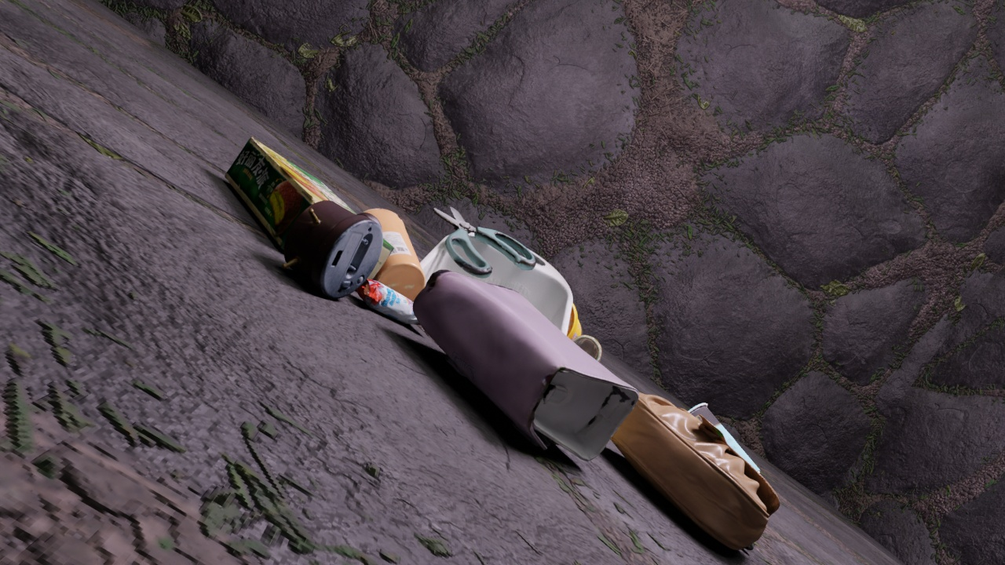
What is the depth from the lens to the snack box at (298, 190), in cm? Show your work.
Edge pixels: (229, 167), (380, 267)
Physical span parallel to the image plane ≈ 20.9 cm
Span in the image = √((380 - 229)² + (267 - 167)²) = 181 px
Focal length ≈ 720 px
Distance = focal length × physical span / span in the image = 720 × 20.9 / 181 = 83.1 cm
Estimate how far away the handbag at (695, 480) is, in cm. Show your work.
Edge pixels: (633, 408), (766, 526)
Physical span parallel to the image plane ≈ 20.2 cm
Span in the image = √((766 - 633)² + (526 - 408)²) = 178 px
Distance = focal length × physical span / span in the image = 720 × 20.2 / 178 = 81.7 cm
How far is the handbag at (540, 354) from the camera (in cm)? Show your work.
Edge pixels: (426, 283), (611, 437)
Physical span parallel to the image plane ≈ 23.3 cm
Span in the image = √((611 - 426)² + (437 - 283)²) = 241 px
Distance = focal length × physical span / span in the image = 720 × 23.3 / 241 = 69.6 cm
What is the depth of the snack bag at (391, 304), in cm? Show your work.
Edge pixels: (357, 289), (418, 323)
Physical span parallel to the image plane ≈ 7.3 cm
Span in the image = √((418 - 357)² + (323 - 289)²) = 70 px
Distance = focal length × physical span / span in the image = 720 × 7.3 / 70 = 75.1 cm
